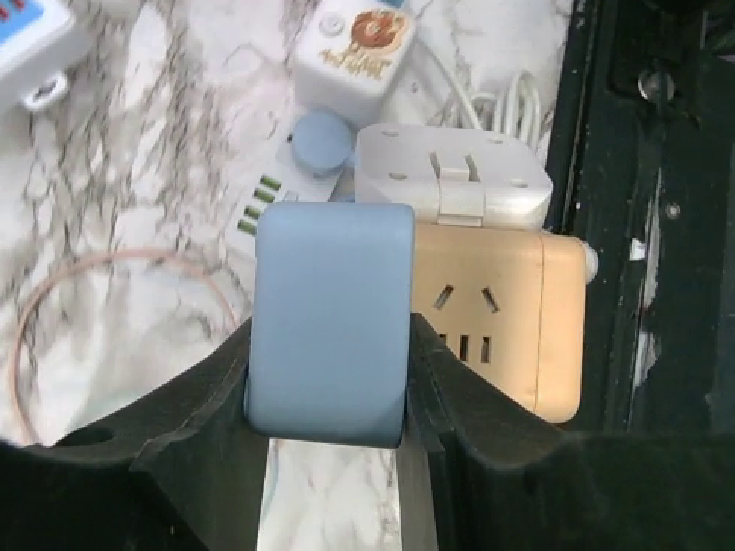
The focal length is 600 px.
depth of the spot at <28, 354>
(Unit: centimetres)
I'd say 35.6 cm.
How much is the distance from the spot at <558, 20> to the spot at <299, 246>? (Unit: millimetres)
Roughly 428 mm.
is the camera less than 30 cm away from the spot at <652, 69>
nope
